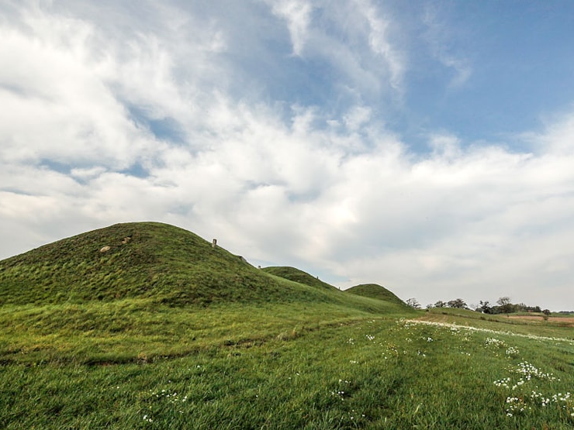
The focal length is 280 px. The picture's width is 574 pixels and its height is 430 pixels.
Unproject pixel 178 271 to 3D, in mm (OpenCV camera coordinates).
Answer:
(-14933, 7989, 37164)

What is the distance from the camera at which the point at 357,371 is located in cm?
1008

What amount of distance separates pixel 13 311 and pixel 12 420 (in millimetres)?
24872

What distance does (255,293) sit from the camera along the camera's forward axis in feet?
134

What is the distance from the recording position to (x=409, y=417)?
260 inches

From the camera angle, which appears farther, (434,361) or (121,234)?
(121,234)

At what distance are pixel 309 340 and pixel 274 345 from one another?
307cm

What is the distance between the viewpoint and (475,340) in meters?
19.3

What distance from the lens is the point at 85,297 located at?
28.5 metres

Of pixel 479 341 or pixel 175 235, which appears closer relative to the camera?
pixel 479 341

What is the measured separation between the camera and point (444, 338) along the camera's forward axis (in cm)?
1920

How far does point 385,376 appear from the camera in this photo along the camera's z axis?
9.54m

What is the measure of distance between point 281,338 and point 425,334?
1111 centimetres

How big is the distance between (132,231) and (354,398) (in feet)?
172

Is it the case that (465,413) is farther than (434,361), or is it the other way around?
(434,361)

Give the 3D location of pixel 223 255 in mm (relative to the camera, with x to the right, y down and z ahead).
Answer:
(-13335, 8630, 56079)

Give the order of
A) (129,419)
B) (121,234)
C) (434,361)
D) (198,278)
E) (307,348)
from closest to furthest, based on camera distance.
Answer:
(129,419) → (434,361) → (307,348) → (198,278) → (121,234)

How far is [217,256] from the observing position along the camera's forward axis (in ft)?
174

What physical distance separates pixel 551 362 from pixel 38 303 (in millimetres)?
39723

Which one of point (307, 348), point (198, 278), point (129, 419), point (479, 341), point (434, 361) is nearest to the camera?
point (129, 419)

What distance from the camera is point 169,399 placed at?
7271mm

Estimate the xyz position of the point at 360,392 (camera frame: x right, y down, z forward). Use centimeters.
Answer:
(208, 521, 816)

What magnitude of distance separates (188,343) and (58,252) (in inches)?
1481
